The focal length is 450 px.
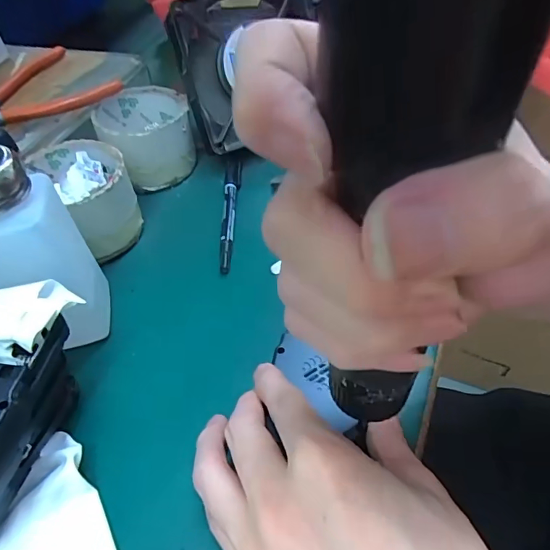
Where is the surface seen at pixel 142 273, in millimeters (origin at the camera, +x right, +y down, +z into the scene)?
(-100, -1, 337)

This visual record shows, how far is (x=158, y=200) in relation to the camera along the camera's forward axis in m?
0.39

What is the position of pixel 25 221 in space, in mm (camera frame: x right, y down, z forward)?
(-127, -27, 227)

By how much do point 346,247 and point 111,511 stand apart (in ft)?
0.65

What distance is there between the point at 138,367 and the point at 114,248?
10.2 cm

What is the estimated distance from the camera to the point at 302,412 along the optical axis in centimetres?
19.0

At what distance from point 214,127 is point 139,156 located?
2.70 inches

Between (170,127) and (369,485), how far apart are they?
308mm

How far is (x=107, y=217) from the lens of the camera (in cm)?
31.9

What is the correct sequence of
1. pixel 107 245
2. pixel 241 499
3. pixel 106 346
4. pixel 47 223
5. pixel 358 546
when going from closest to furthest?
pixel 358 546, pixel 241 499, pixel 47 223, pixel 106 346, pixel 107 245

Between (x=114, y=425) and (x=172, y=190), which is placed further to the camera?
(x=172, y=190)

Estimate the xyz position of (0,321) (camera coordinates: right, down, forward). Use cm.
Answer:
(-13.1, 2.2, 20.8)

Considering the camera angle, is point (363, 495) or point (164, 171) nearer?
point (363, 495)

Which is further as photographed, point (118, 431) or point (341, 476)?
point (118, 431)

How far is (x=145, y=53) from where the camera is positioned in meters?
0.64

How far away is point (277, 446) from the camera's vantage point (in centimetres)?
18.9

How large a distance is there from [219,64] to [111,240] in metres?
0.18

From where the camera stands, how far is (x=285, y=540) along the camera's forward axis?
158 millimetres

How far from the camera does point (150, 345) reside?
0.965ft

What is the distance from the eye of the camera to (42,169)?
348mm

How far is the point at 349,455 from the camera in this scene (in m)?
0.17

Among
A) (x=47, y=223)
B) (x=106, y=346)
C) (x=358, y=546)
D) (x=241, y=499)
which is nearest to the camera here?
(x=358, y=546)

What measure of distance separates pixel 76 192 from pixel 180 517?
233 mm
